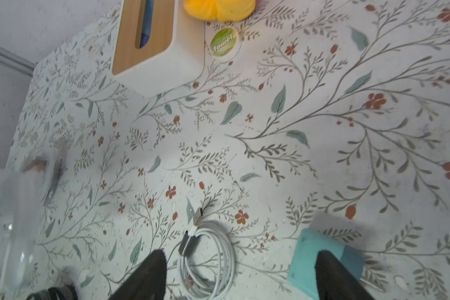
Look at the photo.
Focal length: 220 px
If the teal adapter were nudged slightly to the left from the camera's view, would the teal adapter and the green round puck end up further apart or closer together?
[a] further apart
[b] closer together
b
Scanning the photo from top to bottom, which of the green round puck or the teal adapter would you reach first?
[a] the green round puck
[b] the teal adapter
a
If the left and right halves of the photo were swapped, would the teal adapter end up in the right half?
[a] no
[b] yes
a
Trimming the image upward from its lower edge, which of the green round puck or the teal adapter is the last to be trimmed off?
[a] the green round puck
[b] the teal adapter
a
Suppose we store range-from-camera for the teal adapter and the green round puck. Which gets the minimum of the two ranges, the green round puck or the teal adapter?
[a] the green round puck
[b] the teal adapter
b
